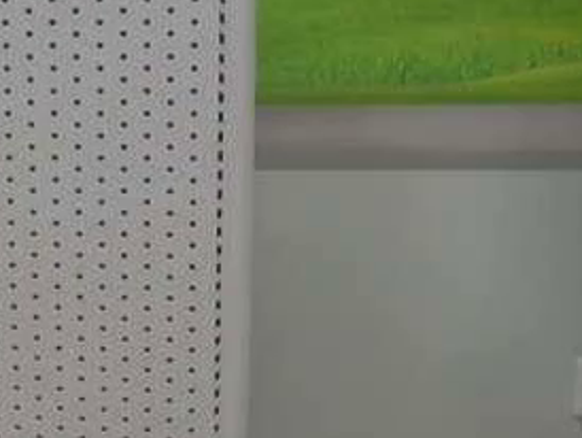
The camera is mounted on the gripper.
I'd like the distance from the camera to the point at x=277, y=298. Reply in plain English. 1168 mm from the camera.
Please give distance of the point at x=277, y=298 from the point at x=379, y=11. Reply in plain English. They're about 401 mm apart.
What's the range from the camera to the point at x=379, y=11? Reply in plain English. 1142 mm or so.
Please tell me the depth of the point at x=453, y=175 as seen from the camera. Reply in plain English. 1171 mm from the camera.
